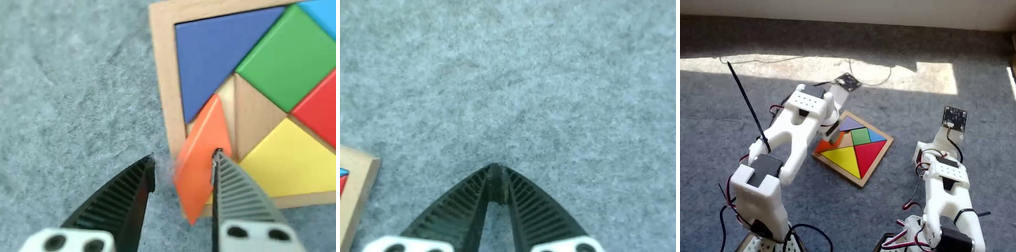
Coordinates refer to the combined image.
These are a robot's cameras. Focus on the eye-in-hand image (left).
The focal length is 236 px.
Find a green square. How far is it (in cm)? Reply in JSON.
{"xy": [288, 57], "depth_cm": 10.5}
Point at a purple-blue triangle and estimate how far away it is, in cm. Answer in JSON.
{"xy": [216, 50], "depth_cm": 10.8}
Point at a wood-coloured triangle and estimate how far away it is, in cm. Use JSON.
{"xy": [257, 118], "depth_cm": 11.9}
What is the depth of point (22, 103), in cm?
12.3
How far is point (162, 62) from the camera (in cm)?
11.0
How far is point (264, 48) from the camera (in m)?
0.104
